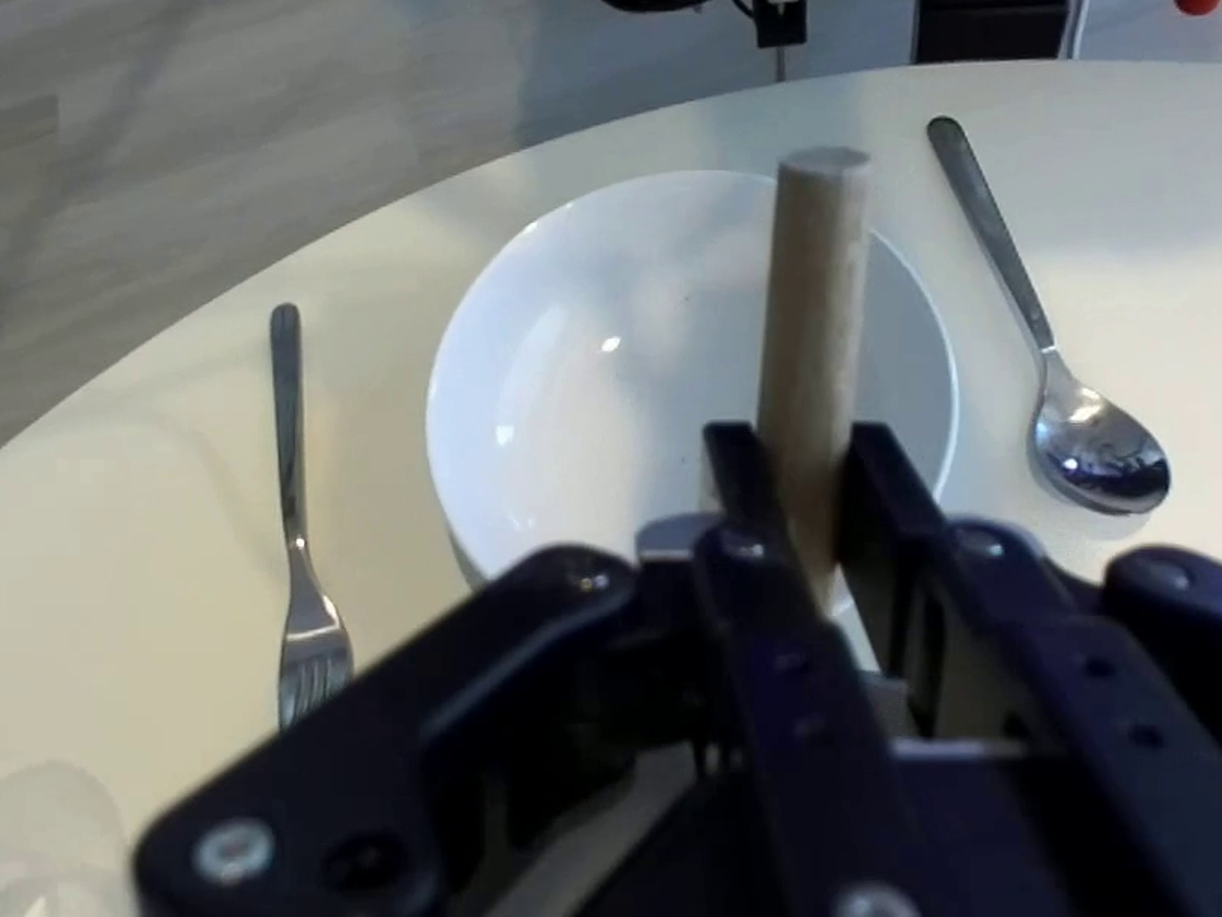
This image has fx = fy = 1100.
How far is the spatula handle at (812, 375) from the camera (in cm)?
15.9
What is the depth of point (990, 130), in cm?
45.8
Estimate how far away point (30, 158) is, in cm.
160.2
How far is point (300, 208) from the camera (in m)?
1.476
